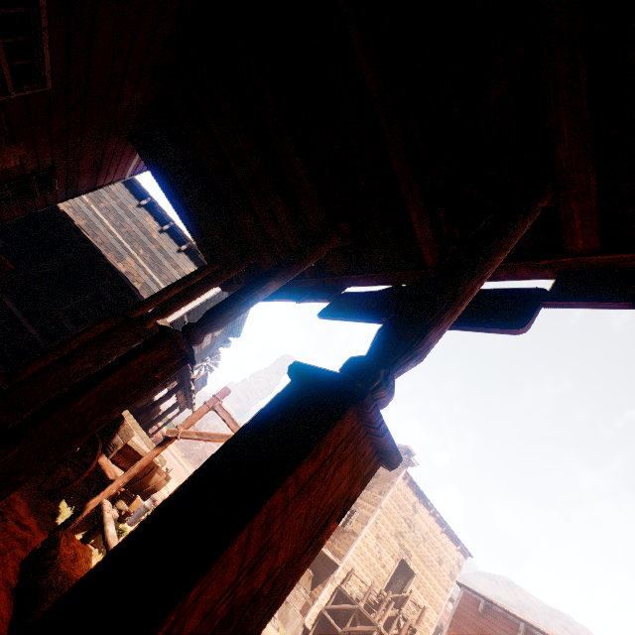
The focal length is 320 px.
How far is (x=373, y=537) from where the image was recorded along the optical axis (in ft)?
65.6

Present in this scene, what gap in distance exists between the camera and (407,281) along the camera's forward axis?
323 cm

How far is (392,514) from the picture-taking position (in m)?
20.9

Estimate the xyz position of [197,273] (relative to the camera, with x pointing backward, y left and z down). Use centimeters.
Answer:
(-620, 233, -86)

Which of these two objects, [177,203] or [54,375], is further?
[177,203]

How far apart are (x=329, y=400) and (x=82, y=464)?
7394 mm

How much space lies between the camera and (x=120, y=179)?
809 centimetres

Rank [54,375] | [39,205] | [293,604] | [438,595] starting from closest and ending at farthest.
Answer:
[54,375] < [39,205] < [293,604] < [438,595]

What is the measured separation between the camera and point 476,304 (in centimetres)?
237

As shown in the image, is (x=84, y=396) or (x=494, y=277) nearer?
(x=84, y=396)

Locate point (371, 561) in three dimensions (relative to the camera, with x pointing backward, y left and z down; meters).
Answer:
(-19.56, -3.33, 15.01)

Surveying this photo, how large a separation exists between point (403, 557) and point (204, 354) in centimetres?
1833

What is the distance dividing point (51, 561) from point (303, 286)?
4451 millimetres

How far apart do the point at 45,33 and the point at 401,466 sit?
25.2m

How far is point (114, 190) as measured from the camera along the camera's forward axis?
13523 mm

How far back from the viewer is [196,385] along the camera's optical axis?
15.6 m

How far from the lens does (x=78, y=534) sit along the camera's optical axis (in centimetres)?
560

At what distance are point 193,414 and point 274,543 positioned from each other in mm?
5954

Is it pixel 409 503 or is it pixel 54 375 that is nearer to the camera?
pixel 54 375

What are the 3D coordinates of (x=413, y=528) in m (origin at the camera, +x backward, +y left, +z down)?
(-21.34, -6.44, 14.17)

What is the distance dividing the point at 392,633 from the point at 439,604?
5.75m

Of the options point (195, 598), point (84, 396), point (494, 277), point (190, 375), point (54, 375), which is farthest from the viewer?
point (190, 375)

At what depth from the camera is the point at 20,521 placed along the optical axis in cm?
455
